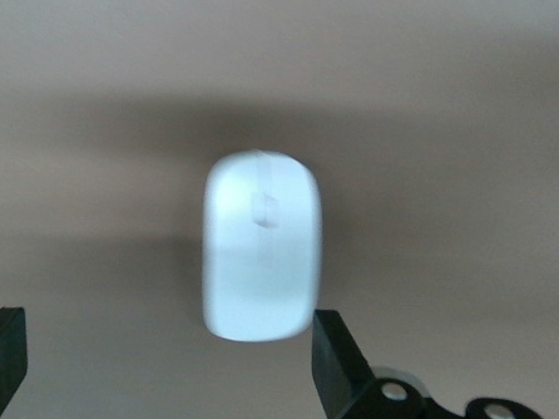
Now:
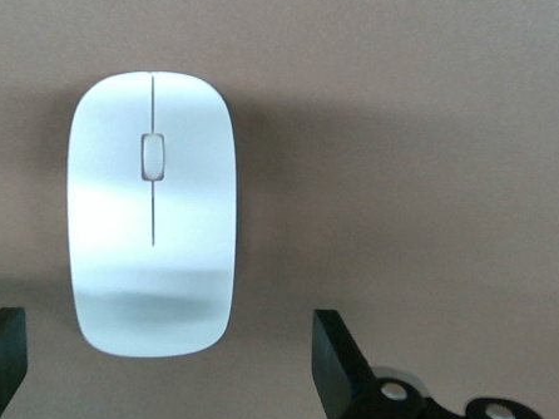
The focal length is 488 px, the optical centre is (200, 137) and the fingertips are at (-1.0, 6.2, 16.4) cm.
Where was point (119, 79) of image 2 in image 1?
[245, 161]
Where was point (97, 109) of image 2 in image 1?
[233, 182]
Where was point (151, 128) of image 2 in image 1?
[267, 194]
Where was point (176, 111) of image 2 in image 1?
[283, 184]
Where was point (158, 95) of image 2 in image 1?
[271, 173]
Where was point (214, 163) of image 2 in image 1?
[303, 213]
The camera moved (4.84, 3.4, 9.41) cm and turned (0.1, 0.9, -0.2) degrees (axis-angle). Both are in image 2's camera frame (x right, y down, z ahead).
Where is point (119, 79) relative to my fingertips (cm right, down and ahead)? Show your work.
Match in image 1: (245, 161)
Lens distortion: small
With the camera's turn undone = (245, 161) rotated by (-0.1, -0.9, 0.2) degrees = (237, 162)
Parallax in x = 237 - 119 = 118 px
Pixels from centre = 237 - 200 = 37 px
Depth = (focal length · move right - pixels from centre · move ahead) / parallax = (488 · 4.84 - 37 · 9.41) / 118 = (2361.92 - 348.17) / 118 = 2013.75 / 118 = 17.1 cm
Right of the camera = (x - centre x) · depth / focal length = (119 - 200) · 17.1 / 488 = -2.8 cm
Down from the camera = (y - centre y) · depth / focal length = (79 - 137) · 17.1 / 488 = -2.0 cm
Offset = (right, down, depth) - fingertips = (-2.8, -2.0, 17.1) - (-1.0, 6.2, 16.4) = (-1.8, -8.2, 0.7) cm
If I closed now, would that point be between the fingertips? no
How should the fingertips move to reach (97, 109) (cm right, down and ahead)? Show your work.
Match in image 1: (233, 182)
Lens distortion: small
With the camera's turn undone = (233, 182) rotated by (-0.1, -0.9, 0.2) degrees = (225, 183)
Parallax in x = 225 - 97 = 128 px
Pixels from centre = 225 - 200 = 25 px
Depth = (focal length · move right - pixels from centre · move ahead) / parallax = (488 · 4.84 - 25 · 9.41) / 128 = (2361.92 - 235.25) / 128 = 2126.67 / 128 = 16.6 cm
Right of the camera = (x - centre x) · depth / focal length = (97 - 200) · 16.6 / 488 = -3.5 cm
Down from the camera = (y - centre y) · depth / focal length = (109 - 137) · 16.6 / 488 = -1.0 cm
Offset = (right, down, depth) - fingertips = (-3.5, -1.0, 16.6) - (-1.0, 6.2, 16.4) = (-2.5, -7.2, 0.2) cm
If I closed now, would that point be between the fingertips? no
